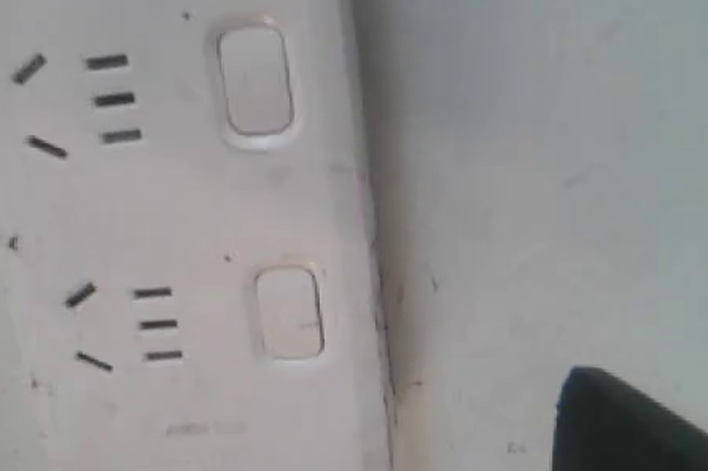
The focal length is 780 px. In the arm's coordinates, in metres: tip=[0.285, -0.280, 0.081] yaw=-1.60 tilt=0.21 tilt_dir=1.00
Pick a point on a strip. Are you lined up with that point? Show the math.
Strip: at (174, 236)
Where the gripper would land: (280, 360)
Error right in the image ≈ -0.019 m
Error up in the image ≈ 0.022 m
Image right, in the arm's axes = (cos(yaw), sin(yaw)) = (cos(-1.60), sin(-1.60)) = (-0.029, -1.000)
Image up, in the arm's axes = (-sin(yaw), cos(yaw)) = (1.000, -0.029)
Move = error right × image right + error up × image up = -0.019 × (-0.029, -1.000) + 0.022 × (1.000, -0.029) = (0.023, 0.018) m
Target = tip + move = (0.285, -0.280) + (0.023, 0.018) = (0.308, -0.262) m
Length of the move = √(0.023² + 0.018²) = 0.029 m
Lined up (within 0.02 m)? 0.029 ≥ 0.02, so no
